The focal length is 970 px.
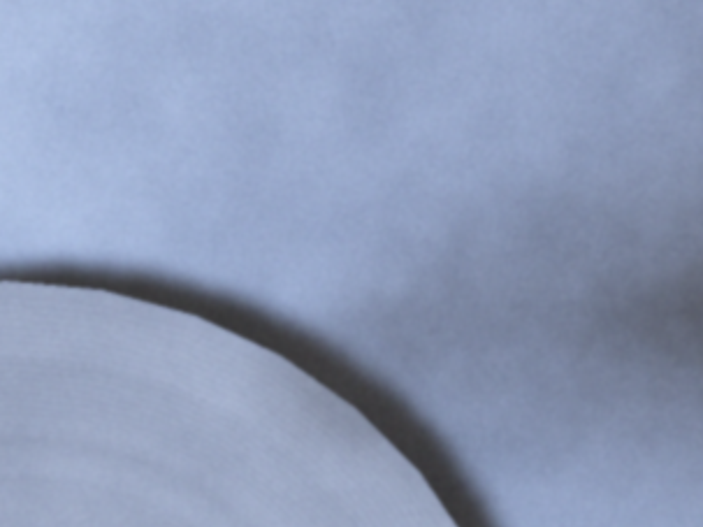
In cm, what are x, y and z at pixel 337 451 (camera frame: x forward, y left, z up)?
(23.4, 0.4, -4.5)

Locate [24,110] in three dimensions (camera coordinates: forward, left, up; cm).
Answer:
(22.9, 7.9, 3.7)

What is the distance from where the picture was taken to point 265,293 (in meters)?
0.242

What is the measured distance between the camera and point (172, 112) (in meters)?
0.233

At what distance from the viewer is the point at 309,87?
0.236m

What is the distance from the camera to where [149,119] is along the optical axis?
9.15 inches

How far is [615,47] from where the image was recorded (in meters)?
0.242

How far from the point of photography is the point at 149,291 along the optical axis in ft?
0.784

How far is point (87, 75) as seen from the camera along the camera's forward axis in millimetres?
229

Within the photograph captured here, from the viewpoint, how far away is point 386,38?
236 mm

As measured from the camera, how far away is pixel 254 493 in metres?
0.239

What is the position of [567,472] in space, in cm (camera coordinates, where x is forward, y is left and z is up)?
(25.8, -5.5, -5.4)
